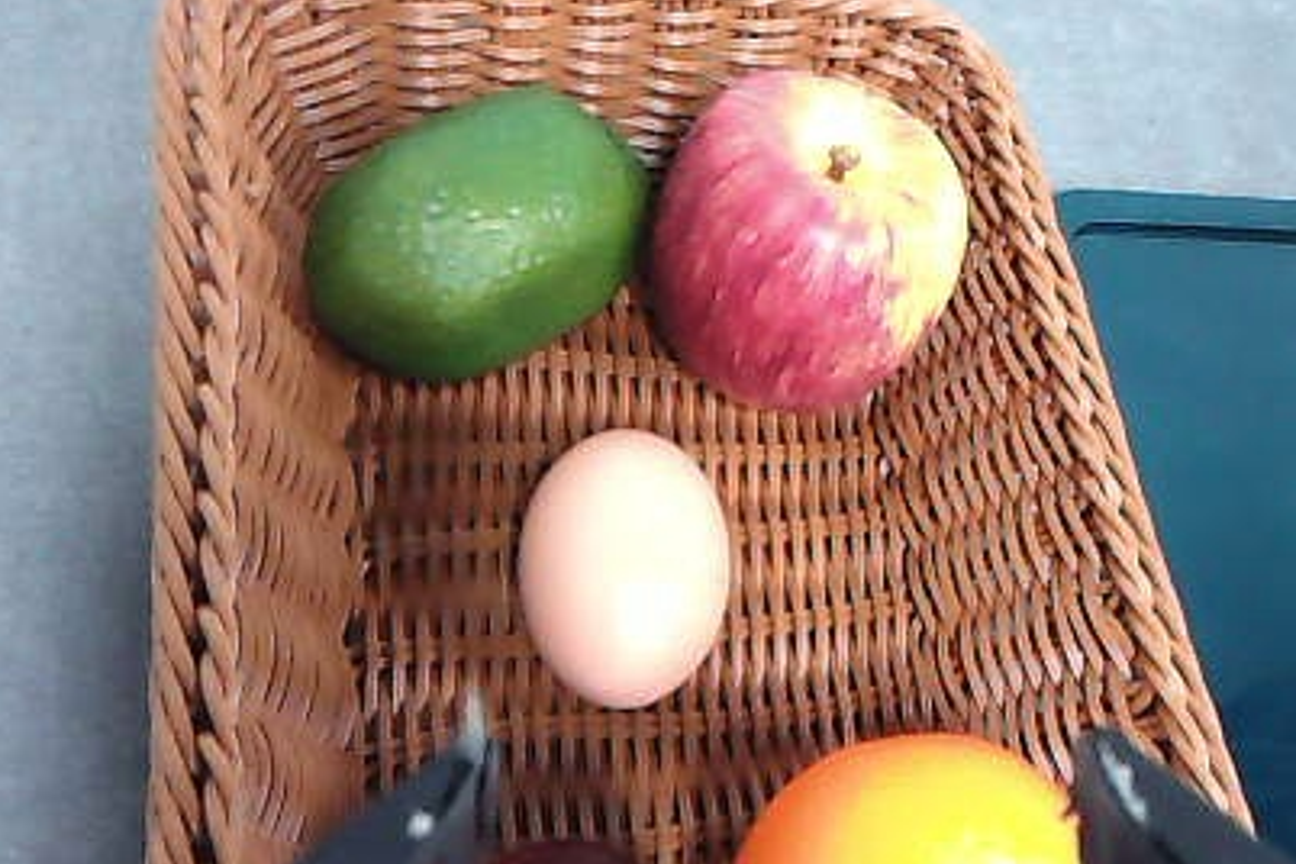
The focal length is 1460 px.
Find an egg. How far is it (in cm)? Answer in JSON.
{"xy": [623, 533], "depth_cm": 29.4}
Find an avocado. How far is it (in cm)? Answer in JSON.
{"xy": [481, 233], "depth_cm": 30.1}
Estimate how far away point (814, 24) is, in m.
0.365
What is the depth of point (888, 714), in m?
0.339
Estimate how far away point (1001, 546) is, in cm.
33.8
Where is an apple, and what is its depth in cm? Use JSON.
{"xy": [810, 204], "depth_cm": 31.0}
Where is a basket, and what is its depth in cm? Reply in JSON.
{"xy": [946, 556], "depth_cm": 34.8}
